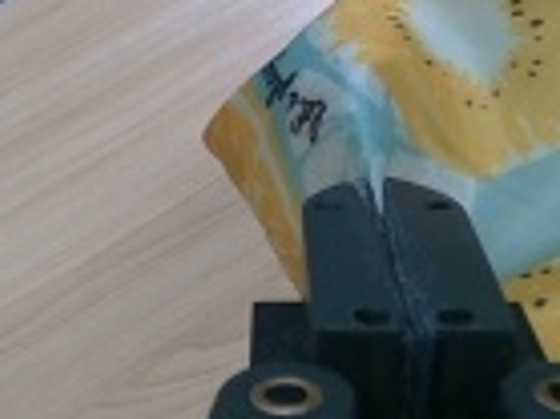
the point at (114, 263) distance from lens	32.8 centimeters
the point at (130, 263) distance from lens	32.7 centimeters
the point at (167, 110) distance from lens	37.7 centimeters
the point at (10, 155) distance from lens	37.4 centimeters
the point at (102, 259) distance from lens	33.0 centimeters
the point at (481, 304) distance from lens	8.3 centimeters
